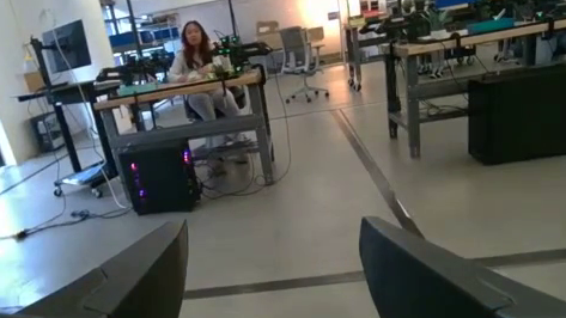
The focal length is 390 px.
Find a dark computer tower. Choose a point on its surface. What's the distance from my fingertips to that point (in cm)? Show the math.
Where the fingertips would meet: at (275, 233), depth ≈ 10.9 cm
Dark computer tower: at (525, 101), depth ≈ 235.8 cm
Ahead = object depth - fingertip depth = 235.8 - 10.9 = 224.9 cm
Right of the fingertips ≈ 175.6 cm
Down from the fingertips ≈ -42.4 cm
Total distance = sqrt(ahead^2 + right^2 + down^2) = sqrt(224.9^2 + 175.6^2 + (-42.4)^2) = 288.5 cm
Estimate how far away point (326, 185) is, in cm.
262.5
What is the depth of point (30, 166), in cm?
466.5
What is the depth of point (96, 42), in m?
5.179
